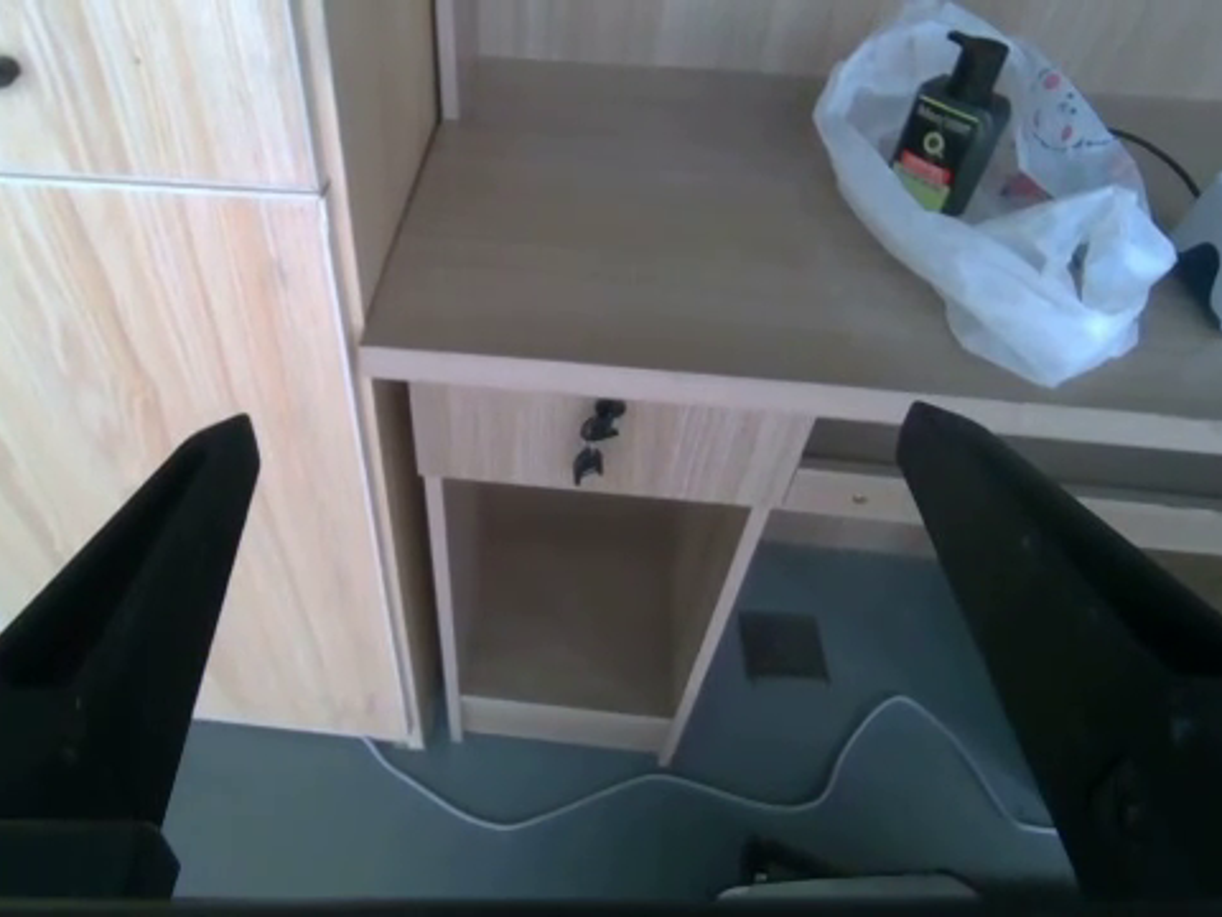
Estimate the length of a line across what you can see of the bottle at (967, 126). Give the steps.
Real size ≈ 6.4 cm
Edge pixels: (915, 103), (996, 140)
Apparent size = √((996 - 915)² + (140 - 103)²) = 89 px
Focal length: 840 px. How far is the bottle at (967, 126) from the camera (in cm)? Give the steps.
Distance from the camera = focal length · real size / apparent size = 840 · 6.4 / 89 = 60.4 cm
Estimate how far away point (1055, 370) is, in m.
0.540
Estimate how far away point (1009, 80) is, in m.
0.647
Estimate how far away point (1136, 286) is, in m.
0.500
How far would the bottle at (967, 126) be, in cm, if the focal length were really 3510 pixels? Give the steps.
Distance from the camera = focal length · real size / apparent size = 3510 · 6.4 / 89 = 252.4 cm
